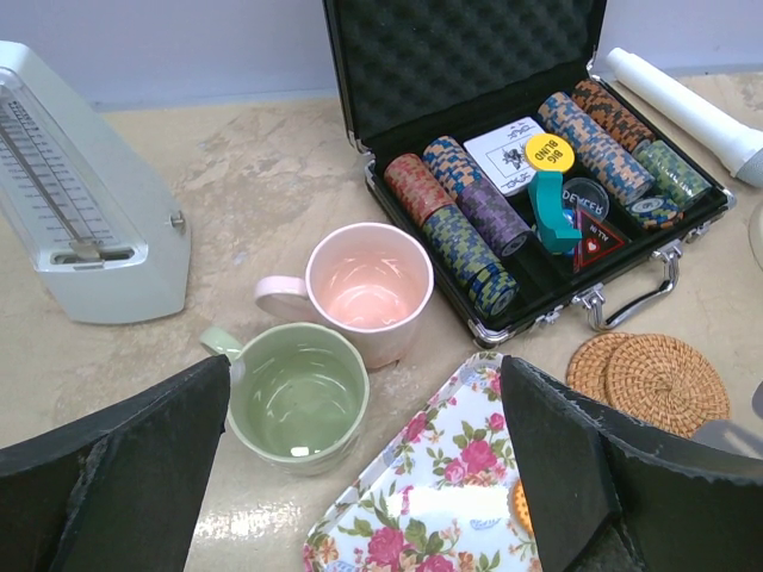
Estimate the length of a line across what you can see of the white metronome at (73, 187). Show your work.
True size ≈ 9.4 cm
Edge pixels: (13, 230), (131, 147)
Size in the image = √((131 - 13)² + (230 - 147)²) = 144 px
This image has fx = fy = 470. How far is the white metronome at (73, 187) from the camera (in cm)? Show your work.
Distance from the camera = focal length · true size / size in the image = 470 · 9.4 / 144 = 30.7 cm
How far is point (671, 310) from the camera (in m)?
0.420
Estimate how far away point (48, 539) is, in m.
0.068
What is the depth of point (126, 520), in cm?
8.9
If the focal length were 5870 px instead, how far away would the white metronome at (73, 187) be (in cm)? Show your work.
Distance from the camera = focal length · true size / size in the image = 5870 · 9.4 / 144 = 383.2 cm
